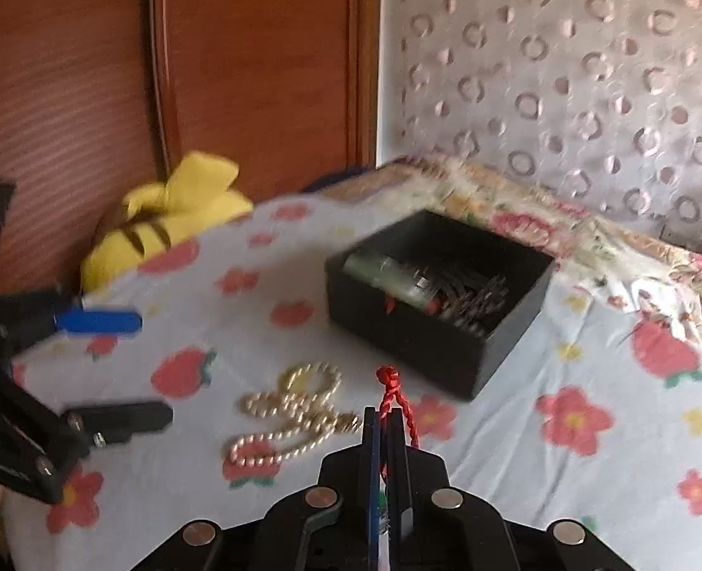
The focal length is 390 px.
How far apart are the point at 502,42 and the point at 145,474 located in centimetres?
214.5

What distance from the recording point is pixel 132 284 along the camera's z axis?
363mm

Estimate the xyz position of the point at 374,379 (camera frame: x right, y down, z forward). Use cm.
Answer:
(1.5, 6.2, 25.1)

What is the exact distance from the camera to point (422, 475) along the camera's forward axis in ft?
0.28

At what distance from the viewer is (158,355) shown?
275mm

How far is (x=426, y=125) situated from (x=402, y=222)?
202.3cm

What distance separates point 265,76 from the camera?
946mm

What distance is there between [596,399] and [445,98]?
2091 mm

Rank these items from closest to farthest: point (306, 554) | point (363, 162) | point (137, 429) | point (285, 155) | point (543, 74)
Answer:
point (306, 554) → point (137, 429) → point (285, 155) → point (363, 162) → point (543, 74)

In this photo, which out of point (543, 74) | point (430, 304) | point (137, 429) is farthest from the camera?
point (543, 74)

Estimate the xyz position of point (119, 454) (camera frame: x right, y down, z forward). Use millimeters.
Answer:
(-152, 103, 201)

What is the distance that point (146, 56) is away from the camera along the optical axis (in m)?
0.68

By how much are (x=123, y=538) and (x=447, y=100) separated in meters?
2.25

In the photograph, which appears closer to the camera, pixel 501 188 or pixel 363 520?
pixel 363 520

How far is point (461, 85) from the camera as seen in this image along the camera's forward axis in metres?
1.86

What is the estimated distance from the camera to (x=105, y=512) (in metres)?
0.17

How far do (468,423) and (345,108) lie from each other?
1.25 metres

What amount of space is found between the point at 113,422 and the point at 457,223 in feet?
0.94

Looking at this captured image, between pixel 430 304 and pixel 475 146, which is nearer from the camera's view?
pixel 430 304

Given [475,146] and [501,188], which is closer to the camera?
[501,188]

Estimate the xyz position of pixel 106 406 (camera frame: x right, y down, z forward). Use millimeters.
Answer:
(-109, 50, 141)

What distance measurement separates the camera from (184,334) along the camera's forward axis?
29.6 centimetres

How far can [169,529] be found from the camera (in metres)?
0.16
